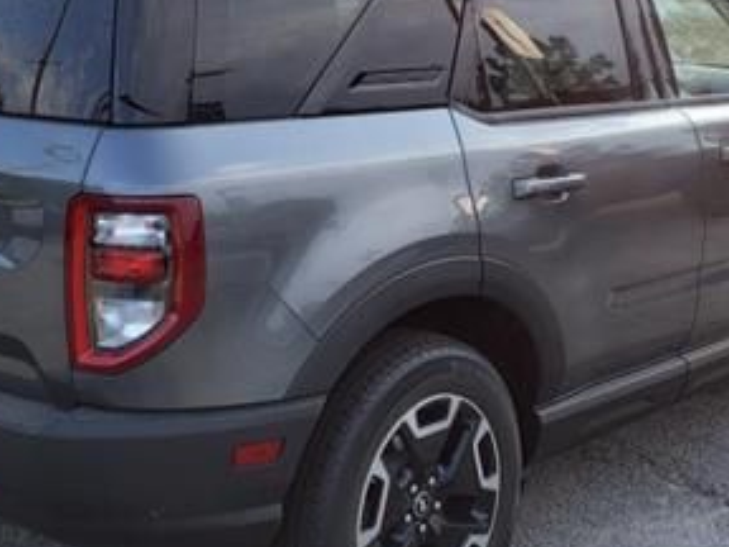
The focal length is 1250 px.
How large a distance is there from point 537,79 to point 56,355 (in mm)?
1485

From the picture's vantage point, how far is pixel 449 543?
3.08 meters

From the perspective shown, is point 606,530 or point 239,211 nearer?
point 239,211

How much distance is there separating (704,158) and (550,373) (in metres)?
0.89

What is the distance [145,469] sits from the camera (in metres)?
2.51

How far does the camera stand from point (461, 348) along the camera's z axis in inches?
120

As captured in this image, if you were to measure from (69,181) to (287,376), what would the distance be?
1.99 ft

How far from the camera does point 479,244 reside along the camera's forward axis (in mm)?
2989

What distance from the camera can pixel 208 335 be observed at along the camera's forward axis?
98.6 inches

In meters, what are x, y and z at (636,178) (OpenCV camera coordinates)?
(0.74, -0.26, 3.46)

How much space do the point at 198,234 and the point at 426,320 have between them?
816 millimetres

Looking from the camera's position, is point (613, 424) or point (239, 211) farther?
point (613, 424)

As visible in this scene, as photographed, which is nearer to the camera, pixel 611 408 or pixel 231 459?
pixel 231 459

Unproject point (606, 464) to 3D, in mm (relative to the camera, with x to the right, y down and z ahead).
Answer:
(788, 621, 4210)

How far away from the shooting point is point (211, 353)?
8.25 ft

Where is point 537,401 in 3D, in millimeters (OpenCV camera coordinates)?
(452, 332, 3347)

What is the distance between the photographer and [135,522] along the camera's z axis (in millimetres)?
2554

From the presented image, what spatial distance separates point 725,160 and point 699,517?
1062mm

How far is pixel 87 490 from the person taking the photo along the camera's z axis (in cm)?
251

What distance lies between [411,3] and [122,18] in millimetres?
781

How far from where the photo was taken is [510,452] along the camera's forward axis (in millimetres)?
3195
